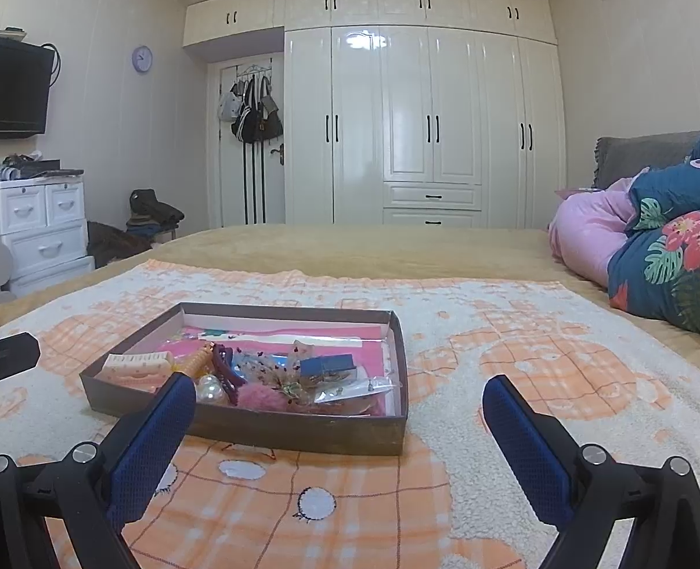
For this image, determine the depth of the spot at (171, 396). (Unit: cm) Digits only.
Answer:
8.7
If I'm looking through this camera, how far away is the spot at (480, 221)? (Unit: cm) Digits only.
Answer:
271.7
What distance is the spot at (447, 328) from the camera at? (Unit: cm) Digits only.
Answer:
47.7
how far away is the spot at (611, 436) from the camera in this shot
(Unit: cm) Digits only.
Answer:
22.7
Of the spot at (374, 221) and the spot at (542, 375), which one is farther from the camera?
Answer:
spot at (374, 221)
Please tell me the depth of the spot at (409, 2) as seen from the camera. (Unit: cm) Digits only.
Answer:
227.1
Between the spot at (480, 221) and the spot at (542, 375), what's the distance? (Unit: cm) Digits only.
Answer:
258.6
